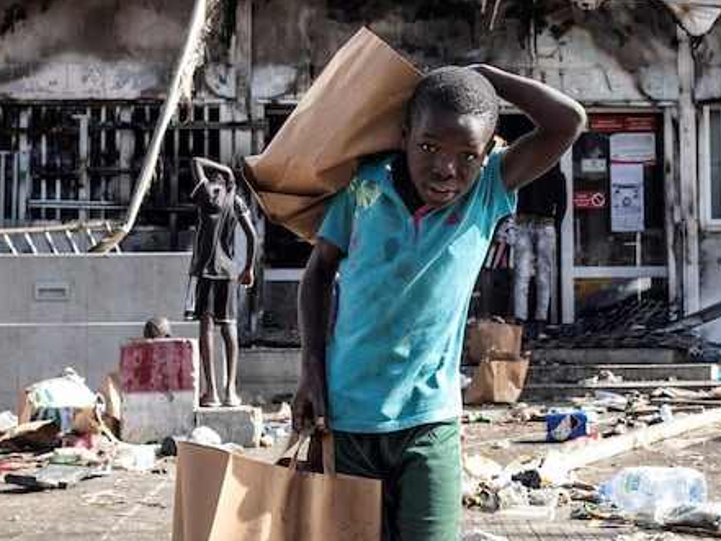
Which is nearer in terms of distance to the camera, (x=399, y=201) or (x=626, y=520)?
(x=399, y=201)

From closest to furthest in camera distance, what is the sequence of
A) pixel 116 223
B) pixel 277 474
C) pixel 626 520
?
1. pixel 277 474
2. pixel 626 520
3. pixel 116 223

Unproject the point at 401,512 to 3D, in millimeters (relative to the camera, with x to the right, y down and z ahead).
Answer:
(92, 544, 2858)

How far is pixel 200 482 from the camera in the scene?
9.08ft

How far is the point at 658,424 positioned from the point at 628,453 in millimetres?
945

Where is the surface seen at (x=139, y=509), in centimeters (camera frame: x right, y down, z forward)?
(-108, 116, 624)

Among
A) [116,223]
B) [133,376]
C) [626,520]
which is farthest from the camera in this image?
[116,223]

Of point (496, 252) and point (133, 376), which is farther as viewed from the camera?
point (496, 252)

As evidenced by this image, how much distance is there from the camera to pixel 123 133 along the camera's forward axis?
14870 mm

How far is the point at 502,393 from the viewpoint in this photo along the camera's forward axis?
11250 millimetres

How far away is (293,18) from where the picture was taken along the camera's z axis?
48.5 feet

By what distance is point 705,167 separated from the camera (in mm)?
14616

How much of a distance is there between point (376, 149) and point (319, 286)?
1.16ft

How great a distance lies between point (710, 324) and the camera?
14437 mm

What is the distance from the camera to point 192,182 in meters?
14.8

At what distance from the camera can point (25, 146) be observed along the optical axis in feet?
48.9

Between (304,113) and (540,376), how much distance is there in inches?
375

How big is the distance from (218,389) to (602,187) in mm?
6235

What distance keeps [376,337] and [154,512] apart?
11.8 ft

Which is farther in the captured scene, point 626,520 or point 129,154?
point 129,154

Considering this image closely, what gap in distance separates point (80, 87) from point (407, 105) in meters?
12.4

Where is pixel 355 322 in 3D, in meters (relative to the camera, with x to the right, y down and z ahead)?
(-0.01, 0.12, 2.89)

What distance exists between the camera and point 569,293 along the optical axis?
1491 cm
